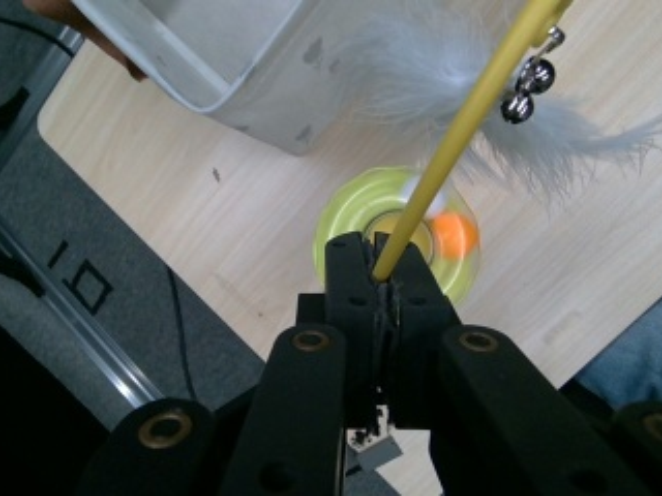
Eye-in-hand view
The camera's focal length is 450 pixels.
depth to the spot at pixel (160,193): 0.5 metres
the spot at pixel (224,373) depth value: 1.2 metres
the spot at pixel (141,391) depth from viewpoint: 1.2 metres
